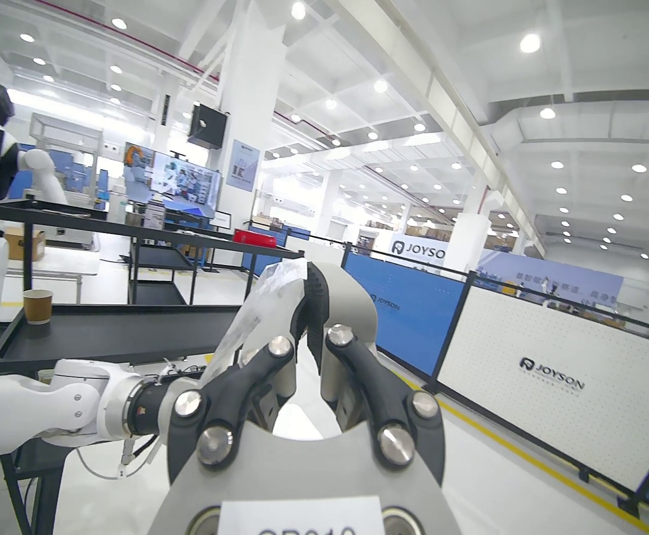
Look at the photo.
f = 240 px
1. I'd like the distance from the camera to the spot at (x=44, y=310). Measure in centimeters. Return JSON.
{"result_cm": 66.0}
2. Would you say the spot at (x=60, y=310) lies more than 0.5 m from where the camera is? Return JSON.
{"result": true}
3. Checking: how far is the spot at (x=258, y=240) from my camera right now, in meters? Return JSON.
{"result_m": 0.795}
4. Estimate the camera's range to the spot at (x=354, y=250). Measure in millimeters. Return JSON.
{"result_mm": 3163}
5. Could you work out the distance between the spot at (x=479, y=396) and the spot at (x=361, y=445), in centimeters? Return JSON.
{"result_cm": 257.8}
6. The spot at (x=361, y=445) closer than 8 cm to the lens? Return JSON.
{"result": true}
